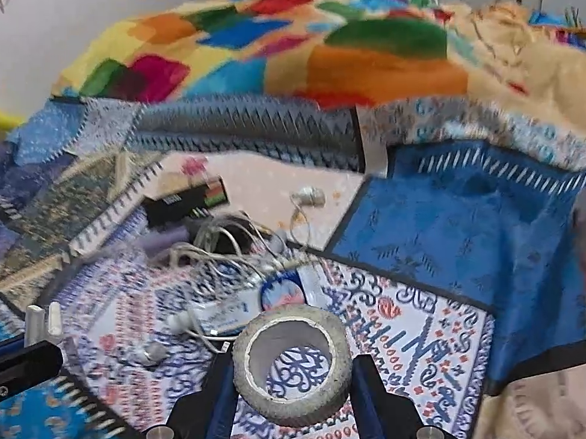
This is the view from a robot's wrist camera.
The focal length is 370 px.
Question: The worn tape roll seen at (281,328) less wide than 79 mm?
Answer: yep

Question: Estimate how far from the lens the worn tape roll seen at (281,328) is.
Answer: 119 mm

